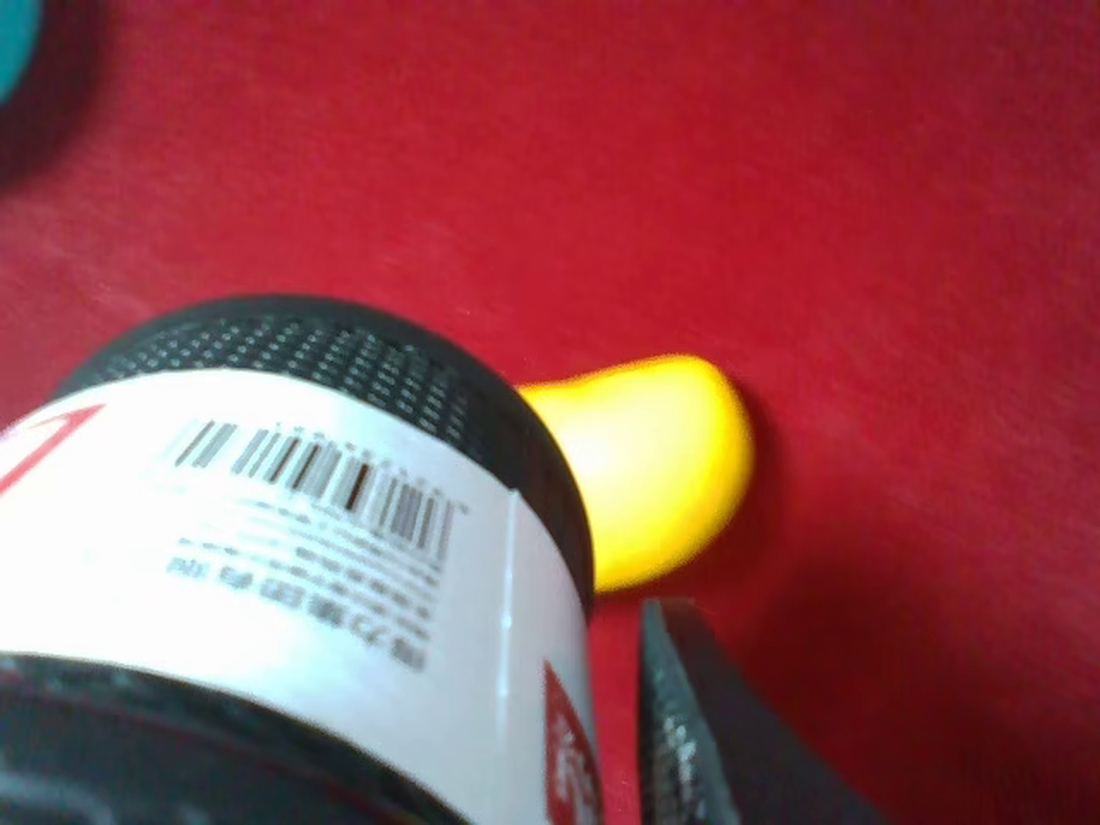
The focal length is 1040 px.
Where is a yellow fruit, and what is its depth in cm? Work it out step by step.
Location: (655, 437)
Endpoints: (619, 366), (692, 555)
Size in the image = √((692 − 619)² + (555 − 366)²) = 203 px
Actual size ≈ 5.6 cm
Distance from the camera = focal length × actual size / size in the image = 1040 × 5.6 / 203 = 28.7 cm
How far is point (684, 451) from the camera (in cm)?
27.8
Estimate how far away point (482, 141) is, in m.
0.324
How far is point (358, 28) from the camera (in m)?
0.327
